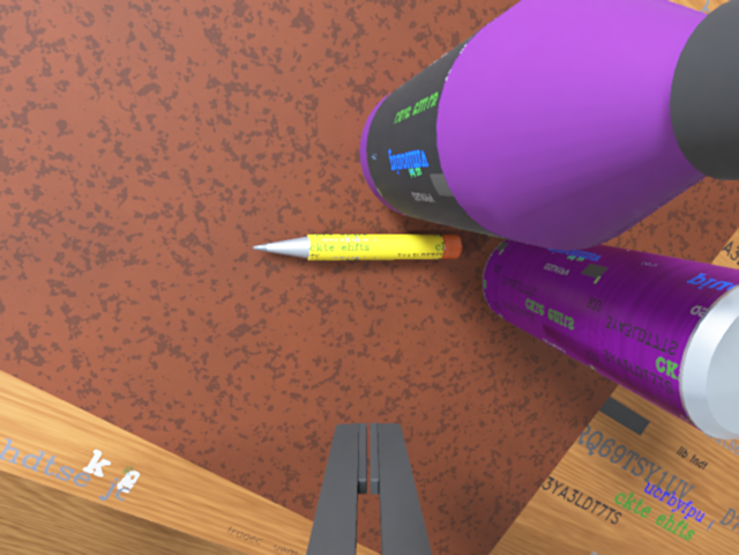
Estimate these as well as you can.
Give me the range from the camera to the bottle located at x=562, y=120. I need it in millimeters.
91 millimeters.
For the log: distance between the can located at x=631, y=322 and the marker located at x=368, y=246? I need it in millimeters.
119 millimeters.
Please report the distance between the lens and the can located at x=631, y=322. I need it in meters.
0.150 meters.
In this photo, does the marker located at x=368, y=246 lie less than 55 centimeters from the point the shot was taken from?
Yes.
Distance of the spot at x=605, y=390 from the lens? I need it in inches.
11.5 inches.
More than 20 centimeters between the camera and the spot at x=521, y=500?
Yes.
